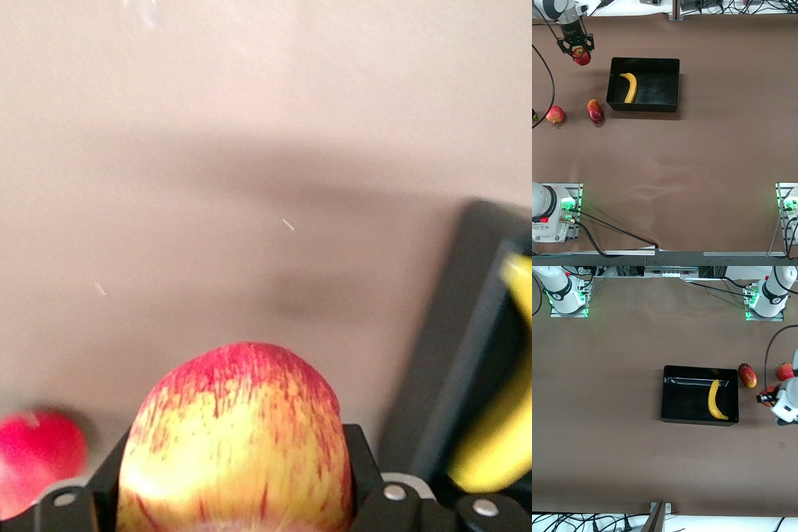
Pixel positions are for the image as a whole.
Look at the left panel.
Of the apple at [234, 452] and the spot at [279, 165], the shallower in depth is the apple at [234, 452].
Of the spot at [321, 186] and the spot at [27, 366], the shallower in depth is the spot at [321, 186].
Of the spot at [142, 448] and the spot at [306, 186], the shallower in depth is the spot at [142, 448].
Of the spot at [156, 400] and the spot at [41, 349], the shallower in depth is the spot at [156, 400].
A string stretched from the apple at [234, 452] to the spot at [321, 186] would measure 22.6 centimetres.
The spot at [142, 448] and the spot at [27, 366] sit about 30.3 centimetres from each other.
